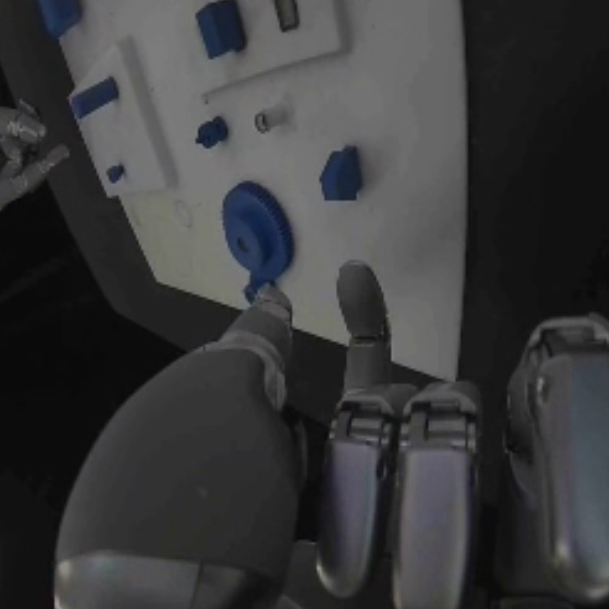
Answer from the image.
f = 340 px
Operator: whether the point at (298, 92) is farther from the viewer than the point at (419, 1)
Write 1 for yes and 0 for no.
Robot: 1
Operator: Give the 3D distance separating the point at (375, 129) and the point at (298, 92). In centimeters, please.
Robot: 4.7
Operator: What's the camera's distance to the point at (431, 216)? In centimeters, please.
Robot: 16.3
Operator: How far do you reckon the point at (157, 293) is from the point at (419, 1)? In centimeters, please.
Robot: 45.6
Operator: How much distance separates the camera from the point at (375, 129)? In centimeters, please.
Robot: 15.9
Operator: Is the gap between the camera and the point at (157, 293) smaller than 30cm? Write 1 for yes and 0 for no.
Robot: 0
